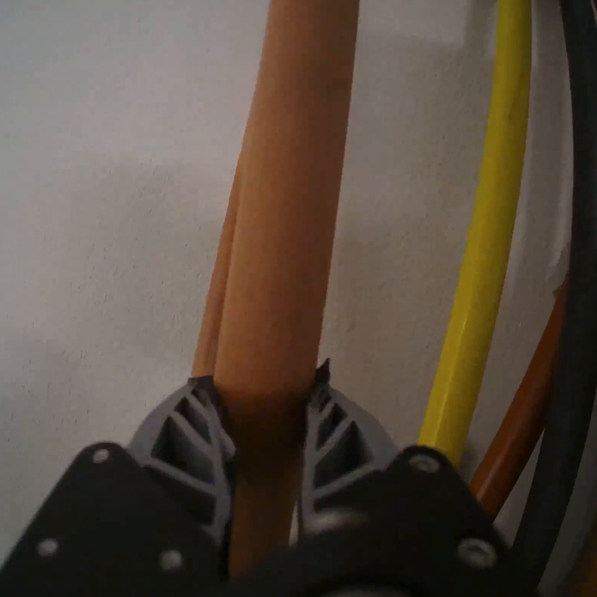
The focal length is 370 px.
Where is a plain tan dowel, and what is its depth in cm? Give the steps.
Pixel: (290, 163)
Edges: (233, 236), (331, 248)
Size in pixels = sqrt((331 - 233)^2 + (248 - 236)^2) = 99 px
True size ≈ 2.8 cm
Depth = focal length * true size / size in pixels = 370 * 2.8 / 99 = 10.5 cm
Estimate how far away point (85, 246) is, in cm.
37.4
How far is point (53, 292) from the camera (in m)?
0.383
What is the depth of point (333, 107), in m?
0.097
